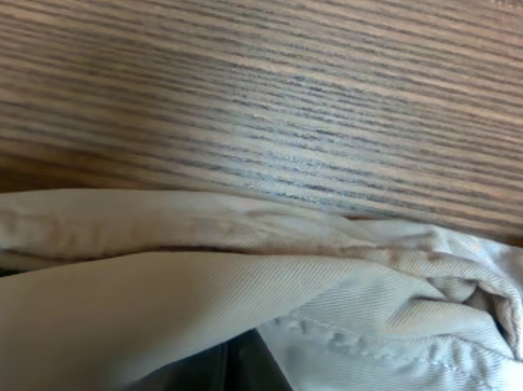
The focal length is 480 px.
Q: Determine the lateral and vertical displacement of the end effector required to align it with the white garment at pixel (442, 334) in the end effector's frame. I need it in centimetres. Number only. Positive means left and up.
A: [-6.0, -2.7]
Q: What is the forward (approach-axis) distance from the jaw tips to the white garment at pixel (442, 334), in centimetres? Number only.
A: 3.0
